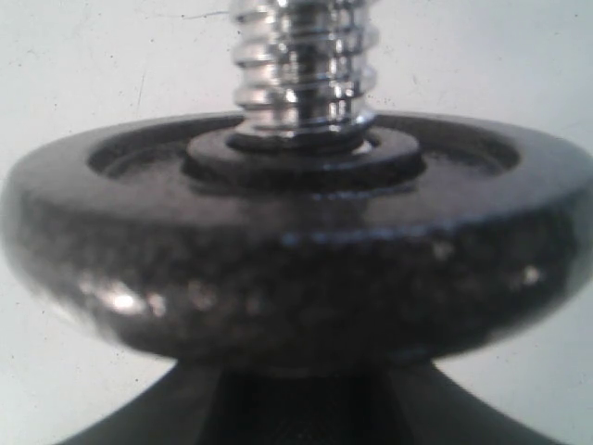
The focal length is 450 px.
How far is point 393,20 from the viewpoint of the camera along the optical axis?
0.563 ft

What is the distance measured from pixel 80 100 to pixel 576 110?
7.43 inches

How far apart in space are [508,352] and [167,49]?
0.566 feet

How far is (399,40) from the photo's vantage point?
0.562 ft

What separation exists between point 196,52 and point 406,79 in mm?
82

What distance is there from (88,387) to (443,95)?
17.9cm

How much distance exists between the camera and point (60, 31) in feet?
0.619

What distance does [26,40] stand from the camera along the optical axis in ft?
0.625

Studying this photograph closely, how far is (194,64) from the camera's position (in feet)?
0.594

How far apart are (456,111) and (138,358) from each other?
15.5 centimetres

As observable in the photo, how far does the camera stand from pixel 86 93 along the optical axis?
0.186 m

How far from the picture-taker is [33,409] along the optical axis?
0.187 m

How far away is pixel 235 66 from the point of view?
6.99 inches

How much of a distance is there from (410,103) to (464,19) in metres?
0.036

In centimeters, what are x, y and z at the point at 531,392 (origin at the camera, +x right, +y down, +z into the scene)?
(8.5, 6.8, 16.5)

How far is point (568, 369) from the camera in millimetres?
164

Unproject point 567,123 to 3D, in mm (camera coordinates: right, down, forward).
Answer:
(97, -28, 164)

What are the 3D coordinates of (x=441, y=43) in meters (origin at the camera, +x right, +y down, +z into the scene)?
(0.054, -0.059, 0.170)
